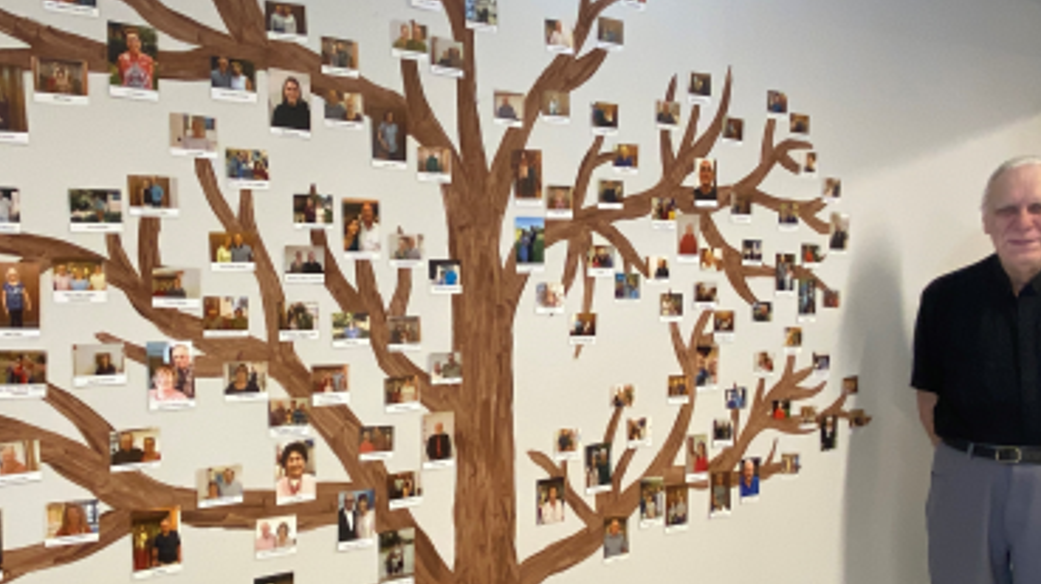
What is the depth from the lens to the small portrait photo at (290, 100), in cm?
163.5
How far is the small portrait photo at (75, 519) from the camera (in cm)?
146.5
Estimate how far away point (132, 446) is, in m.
1.517
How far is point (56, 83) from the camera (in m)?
1.428
